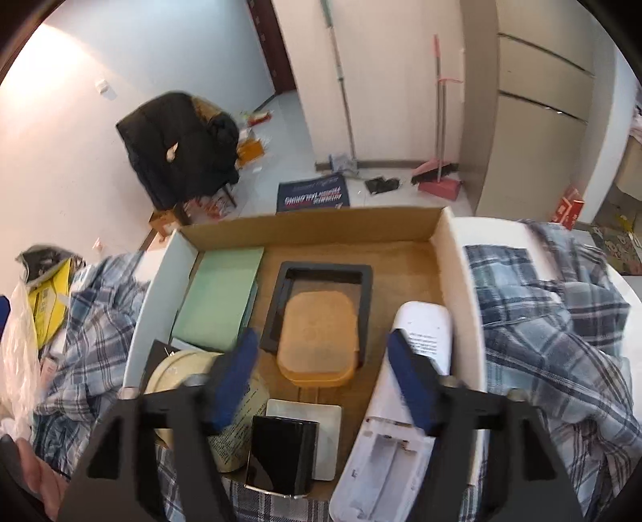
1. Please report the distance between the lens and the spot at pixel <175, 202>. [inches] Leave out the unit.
49.7
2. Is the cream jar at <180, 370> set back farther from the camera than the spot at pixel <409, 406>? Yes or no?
yes
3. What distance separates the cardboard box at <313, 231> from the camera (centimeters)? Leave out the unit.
19.6
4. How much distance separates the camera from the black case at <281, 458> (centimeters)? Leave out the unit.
8.7
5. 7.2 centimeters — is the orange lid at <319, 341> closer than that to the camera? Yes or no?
no
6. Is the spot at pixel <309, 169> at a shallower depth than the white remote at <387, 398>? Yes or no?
no
